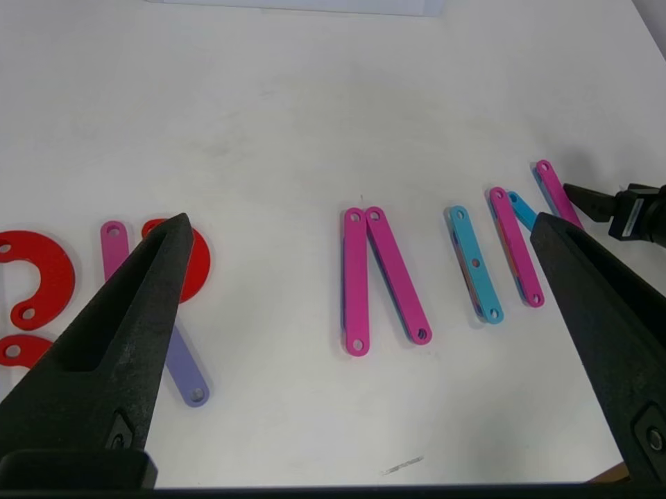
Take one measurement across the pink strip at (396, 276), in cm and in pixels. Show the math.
True size ≈ 12.9 cm
Edge pixels: (369, 207), (423, 343)
Apparent size = √((423 - 369)² + (343 - 207)²) = 146 px
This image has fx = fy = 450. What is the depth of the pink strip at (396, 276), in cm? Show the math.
Distance = focal length · true size / apparent size = 450 · 12.9 / 146 = 39.8 cm
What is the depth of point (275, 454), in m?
0.322
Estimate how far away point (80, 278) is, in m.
0.320
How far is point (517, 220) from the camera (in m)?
0.470
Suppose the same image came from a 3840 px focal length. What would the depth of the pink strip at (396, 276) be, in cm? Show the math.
Distance = focal length · true size / apparent size = 3840 · 12.9 / 146 = 339.3 cm
